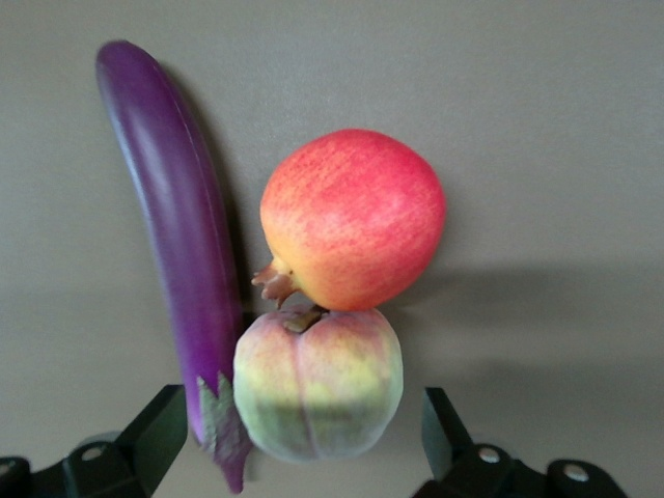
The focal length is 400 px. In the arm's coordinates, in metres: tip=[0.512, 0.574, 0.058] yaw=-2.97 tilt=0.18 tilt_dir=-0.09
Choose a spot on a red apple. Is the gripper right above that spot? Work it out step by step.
Red apple: pixel (353, 218)
Where the gripper would land: (308, 396)
Error right in the picture ≈ 0.021 m
Error up in the picture ≈ 0.073 m
Picture right, in the arm's axes = (cos(yaw), sin(yaw)) = (cos(-2.97), sin(-2.97)) = (-0.985, -0.171)
Picture up, in the arm's axes = (-sin(yaw), cos(yaw)) = (0.171, -0.985)
Move = error right · picture right + error up · picture up = 0.021 · (-0.985, -0.171) + 0.073 · (0.171, -0.985) = (-0.008, -0.075) m
Goal = tip + move = (0.512, 0.574) + (-0.008, -0.075) = (0.504, 0.499) m
Distance to move = √((-0.008)² + (-0.075)²) = 0.075 m
Lined up (within 0.02 m)? 0.075 ≥ 0.02, so no
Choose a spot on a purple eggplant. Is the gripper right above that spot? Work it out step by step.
Purple eggplant: pixel (176, 228)
Where the gripper would land: (308, 396)
Error right in the picture ≈ -0.066 m
Error up in the picture ≈ 0.069 m
Picture right, in the arm's axes = (cos(yaw), sin(yaw)) = (cos(-2.97), sin(-2.97)) = (-0.985, -0.171)
Picture up, in the arm's axes = (-sin(yaw), cos(yaw)) = (0.171, -0.985)
Move = error right · picture right + error up · picture up = -0.066 · (-0.985, -0.171) + 0.069 · (0.171, -0.985) = (0.077, -0.057) m
Goal = tip + move = (0.512, 0.574) + (0.077, -0.057) = (0.589, 0.517) m
Distance to move = √(0.077² + (-0.057)²) = 0.096 m
Lined up (within 0.02 m)? 0.096 ≥ 0.02, so no
